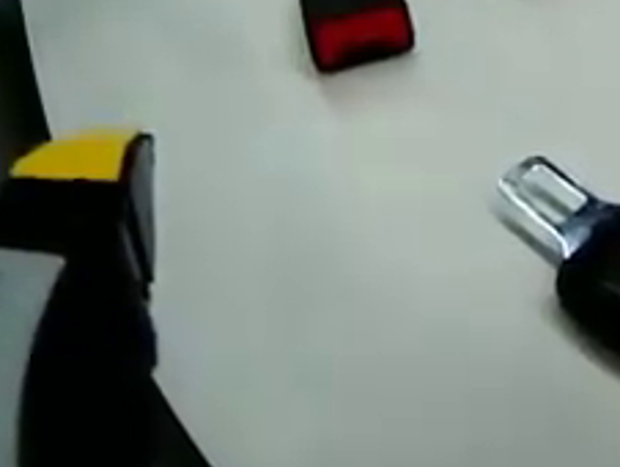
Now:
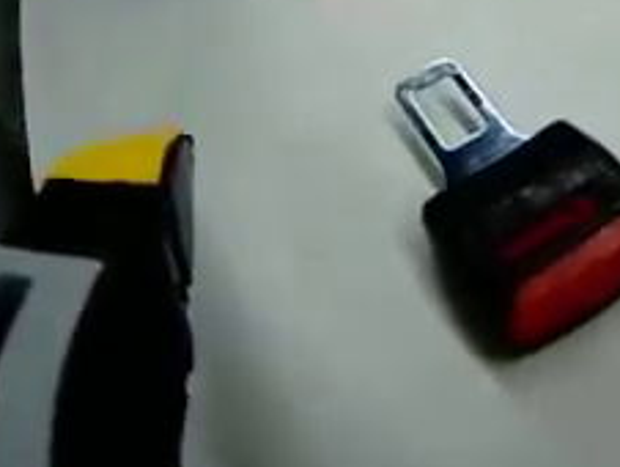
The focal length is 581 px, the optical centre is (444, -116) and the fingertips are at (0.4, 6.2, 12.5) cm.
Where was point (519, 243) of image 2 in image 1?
out of view
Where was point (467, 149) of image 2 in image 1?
[574, 221]
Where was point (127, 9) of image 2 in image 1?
[197, 129]
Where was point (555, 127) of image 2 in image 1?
out of view
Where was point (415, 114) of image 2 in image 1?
[519, 200]
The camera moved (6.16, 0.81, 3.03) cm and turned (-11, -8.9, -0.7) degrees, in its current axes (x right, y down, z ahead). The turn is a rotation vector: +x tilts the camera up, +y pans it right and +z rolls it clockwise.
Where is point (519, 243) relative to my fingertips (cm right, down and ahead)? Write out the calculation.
In image 1: out of view, so can't triangulate
Depth by eye ≈ 10.8 cm
Right of the camera ≈ 1.6 cm
Down from the camera ≈ 7.8 cm
From the fingertips = (right, down, depth) − fingertips = (1.6, 7.8, 10.8) − (0.4, 6.2, 12.5) = (1.2, 1.6, -1.7) cm
Between the fingers? maybe
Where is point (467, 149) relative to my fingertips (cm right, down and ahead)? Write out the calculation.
In image 1: (574, 221)
Lens distortion: too large to triangulate
Depth by eye ≈ 14.7 cm
Right of the camera ≈ 0.6 cm
Down from the camera ≈ 7.2 cm
From the fingertips = (right, down, depth) − fingertips = (0.6, 7.2, 14.7) − (0.4, 6.2, 12.5) = (0.2, 1.0, 2.2) cm
Between the fingers? no
